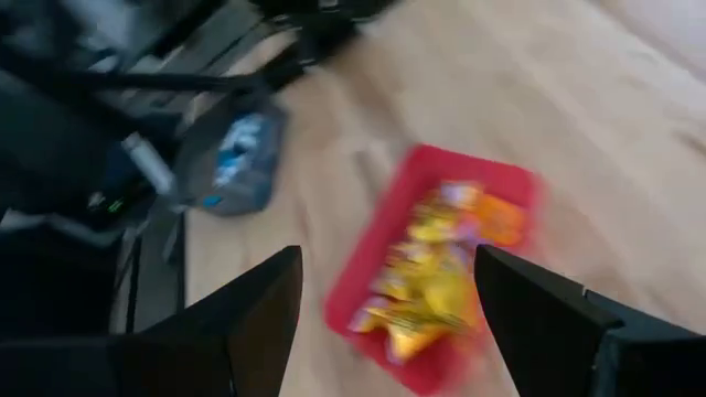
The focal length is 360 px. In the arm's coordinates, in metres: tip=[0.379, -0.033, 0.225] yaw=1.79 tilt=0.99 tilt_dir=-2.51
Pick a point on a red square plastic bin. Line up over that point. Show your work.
Red square plastic bin: pixel (432, 164)
Going straight down, the gripper lands at: (527, 345)
Error right in the image ≈ -0.042 m
Error up in the image ≈ 0.159 m
Image right, in the arm's axes = (cos(yaw), sin(yaw)) = (cos(1.79), sin(1.79)) = (-0.217, 0.976)
Image up, in the arm's axes = (-sin(yaw), cos(yaw)) = (-0.976, -0.217)
Move = error right × image right + error up × image up = -0.042 × (-0.217, 0.976) + 0.159 × (-0.976, -0.217) = (-0.146, -0.075) m
New position = tip + move = (0.379, -0.033) + (-0.146, -0.075) = (0.233, -0.108) m
Distance to move = √((-0.146)² + (-0.075)²) = 0.164 m
Lined up to begin with (within 0.02 m)? 0.164 ≥ 0.02, so no
